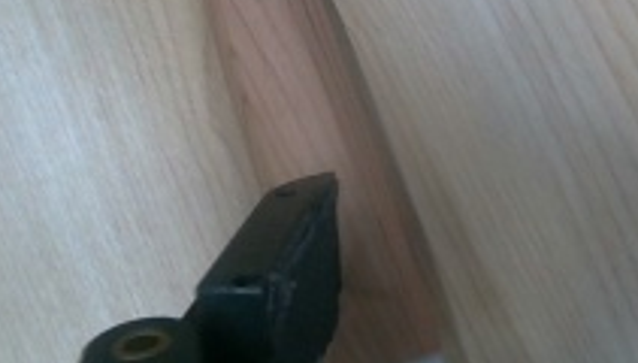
**which is nearer, the spot at column 379, row 282 or the spot at column 80, row 167**
the spot at column 379, row 282

**Tell me the distance between the camera and the spot at column 461, row 83. No need to be exact.**
14 cm

**How far back from the lens is the spot at column 140, row 273? No need to be exact.**
14 cm

**Depth of the spot at column 104, row 328 from the viewer? No need to be exact.**
14 cm

**Judging from the image, how far is the spot at column 379, row 282 from the spot at column 80, row 167? No need to be exact.**
7 cm

